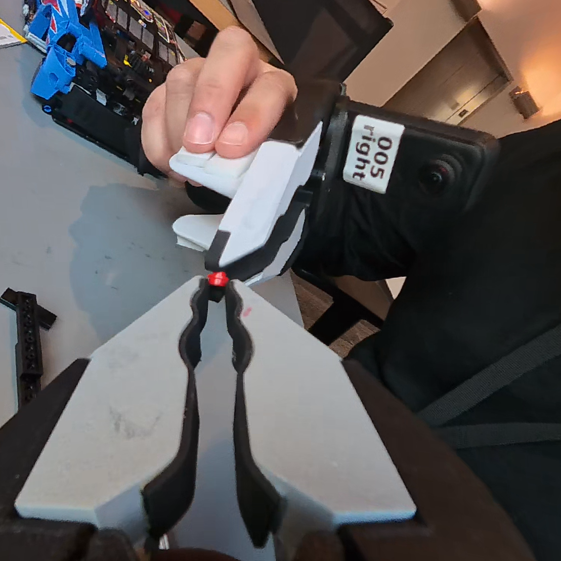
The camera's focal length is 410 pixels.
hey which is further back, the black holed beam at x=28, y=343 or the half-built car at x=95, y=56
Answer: half-built car
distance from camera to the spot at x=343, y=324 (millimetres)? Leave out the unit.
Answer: 640
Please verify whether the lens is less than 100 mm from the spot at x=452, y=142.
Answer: no
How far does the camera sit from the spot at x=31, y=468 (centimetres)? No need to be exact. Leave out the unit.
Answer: 6
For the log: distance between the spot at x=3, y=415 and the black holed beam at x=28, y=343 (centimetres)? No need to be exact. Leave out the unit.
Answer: 3
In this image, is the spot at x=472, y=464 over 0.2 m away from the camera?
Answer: yes
